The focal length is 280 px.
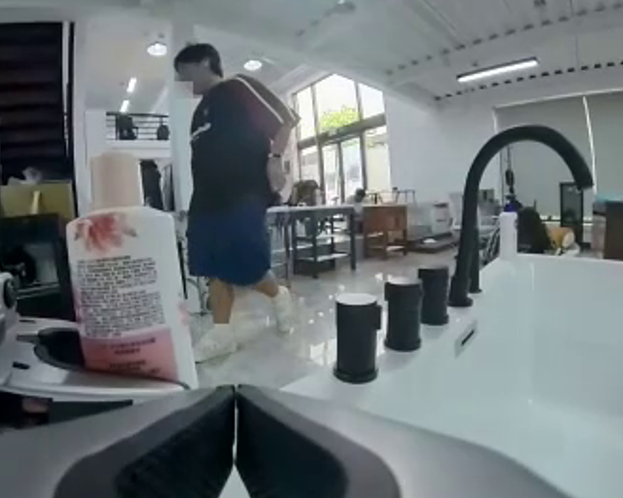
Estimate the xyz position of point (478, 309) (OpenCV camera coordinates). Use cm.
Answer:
(31.3, 10.9, 51.9)

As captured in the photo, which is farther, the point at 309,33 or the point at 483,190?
the point at 483,190

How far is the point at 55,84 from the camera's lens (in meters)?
2.170

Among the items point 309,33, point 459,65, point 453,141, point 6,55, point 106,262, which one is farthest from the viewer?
point 453,141

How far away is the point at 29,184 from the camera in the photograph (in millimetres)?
1458

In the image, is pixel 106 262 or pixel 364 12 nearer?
pixel 106 262

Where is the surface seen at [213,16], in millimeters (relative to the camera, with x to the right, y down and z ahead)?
(-917, -2553, 2472)

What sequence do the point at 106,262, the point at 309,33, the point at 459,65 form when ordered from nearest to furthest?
1. the point at 106,262
2. the point at 309,33
3. the point at 459,65

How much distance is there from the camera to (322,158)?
6.912m

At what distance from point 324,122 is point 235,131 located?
608.1 centimetres

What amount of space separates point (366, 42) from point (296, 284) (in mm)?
3588

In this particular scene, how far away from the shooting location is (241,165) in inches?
50.38

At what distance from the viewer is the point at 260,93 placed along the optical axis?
128.4 cm

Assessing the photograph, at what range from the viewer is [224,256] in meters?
1.320

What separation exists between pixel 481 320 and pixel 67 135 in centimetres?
434.7

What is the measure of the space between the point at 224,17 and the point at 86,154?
7.035 feet

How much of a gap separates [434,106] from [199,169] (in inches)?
245.56

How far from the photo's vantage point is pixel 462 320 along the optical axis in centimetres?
47.0

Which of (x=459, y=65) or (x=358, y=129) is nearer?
(x=459, y=65)

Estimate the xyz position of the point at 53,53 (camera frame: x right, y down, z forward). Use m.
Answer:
(-2.586, -2.168, 1.887)

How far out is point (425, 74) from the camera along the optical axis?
4502 millimetres

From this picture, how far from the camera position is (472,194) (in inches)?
19.70

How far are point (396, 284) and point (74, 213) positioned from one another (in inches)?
101.73
